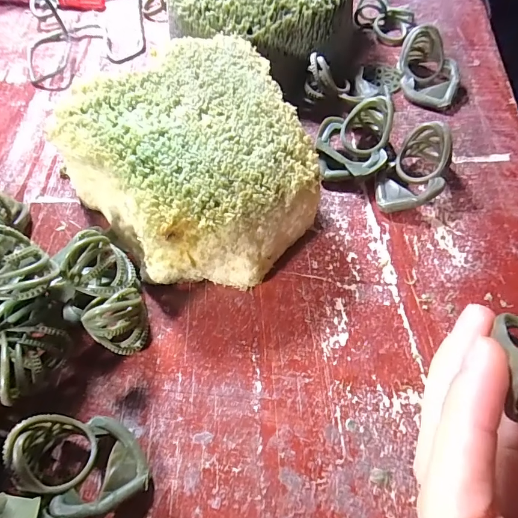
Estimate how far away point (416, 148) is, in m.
0.159
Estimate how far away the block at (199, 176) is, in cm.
16.8
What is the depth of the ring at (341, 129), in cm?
18.2
